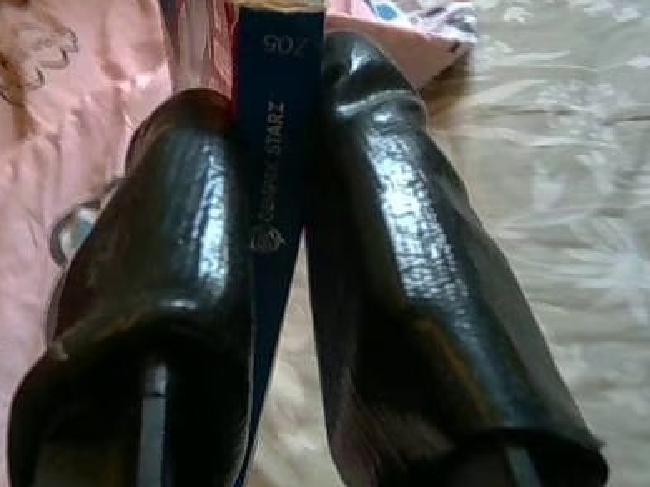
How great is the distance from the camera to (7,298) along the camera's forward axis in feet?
1.456

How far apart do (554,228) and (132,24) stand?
0.488 metres

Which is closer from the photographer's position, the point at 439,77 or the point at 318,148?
the point at 318,148

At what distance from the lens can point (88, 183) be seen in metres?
0.490

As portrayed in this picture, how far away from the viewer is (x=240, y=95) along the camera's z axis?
2.99 inches

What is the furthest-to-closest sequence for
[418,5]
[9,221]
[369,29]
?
[418,5] > [369,29] > [9,221]

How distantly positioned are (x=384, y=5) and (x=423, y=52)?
0.132m

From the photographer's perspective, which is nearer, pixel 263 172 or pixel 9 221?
pixel 263 172

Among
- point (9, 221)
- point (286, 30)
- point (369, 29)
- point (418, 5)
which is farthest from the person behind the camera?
point (418, 5)

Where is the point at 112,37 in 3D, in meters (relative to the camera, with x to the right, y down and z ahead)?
(-0.235, -0.226, 0.687)

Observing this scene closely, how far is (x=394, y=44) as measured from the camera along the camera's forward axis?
22.86 inches

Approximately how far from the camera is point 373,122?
73mm

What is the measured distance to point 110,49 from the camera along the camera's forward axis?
2.201ft

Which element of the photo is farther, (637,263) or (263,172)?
(637,263)

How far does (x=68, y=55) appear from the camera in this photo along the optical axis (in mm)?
653

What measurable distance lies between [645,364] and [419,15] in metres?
0.402

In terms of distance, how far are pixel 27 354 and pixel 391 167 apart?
1.381 feet

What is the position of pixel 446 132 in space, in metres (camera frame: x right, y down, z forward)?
(0.106, -0.100, 0.596)

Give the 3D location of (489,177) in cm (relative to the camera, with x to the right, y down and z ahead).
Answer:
(13.4, -5.6, 56.1)

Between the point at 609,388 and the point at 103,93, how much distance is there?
17.06 inches

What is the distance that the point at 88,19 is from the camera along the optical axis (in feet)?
2.330

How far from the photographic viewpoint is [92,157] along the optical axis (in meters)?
0.503

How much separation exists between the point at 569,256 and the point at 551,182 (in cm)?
7.5
